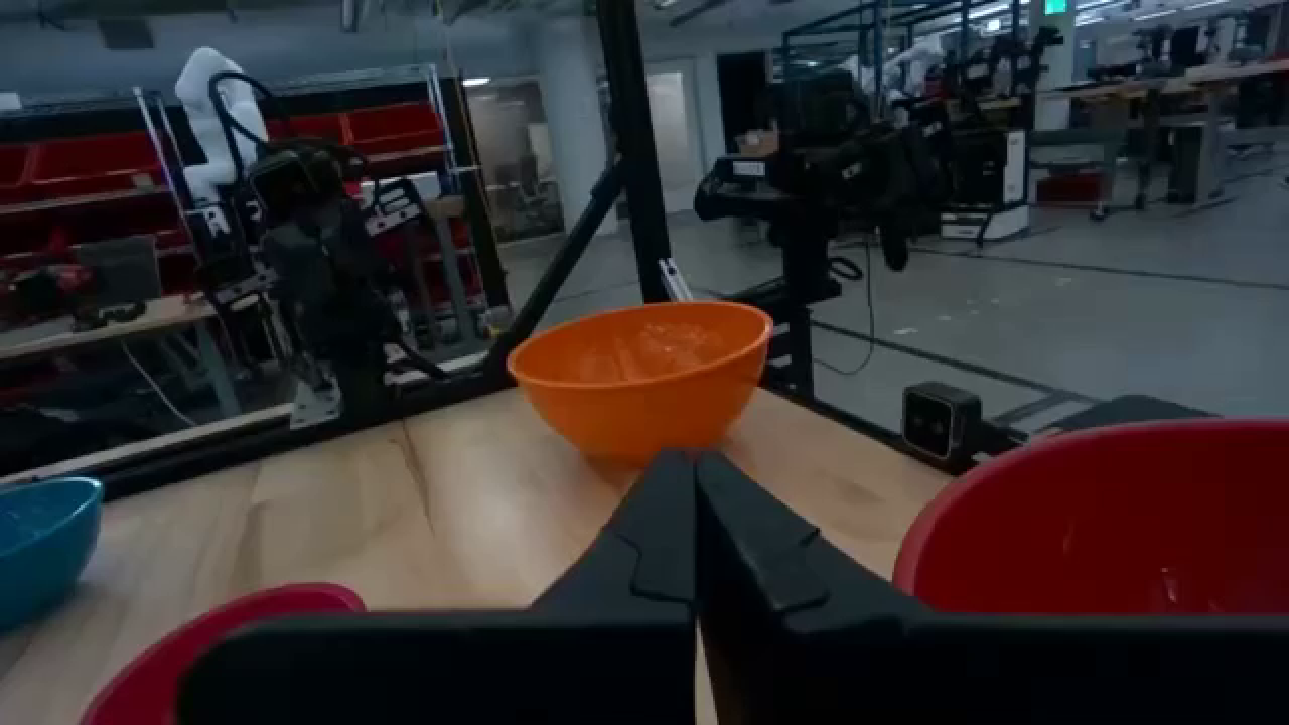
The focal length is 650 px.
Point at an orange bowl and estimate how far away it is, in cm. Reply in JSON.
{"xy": [619, 399], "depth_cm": 46.1}
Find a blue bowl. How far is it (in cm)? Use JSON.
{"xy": [51, 534], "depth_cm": 44.2}
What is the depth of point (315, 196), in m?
0.551
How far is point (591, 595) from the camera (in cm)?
6.1
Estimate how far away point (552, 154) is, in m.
5.137
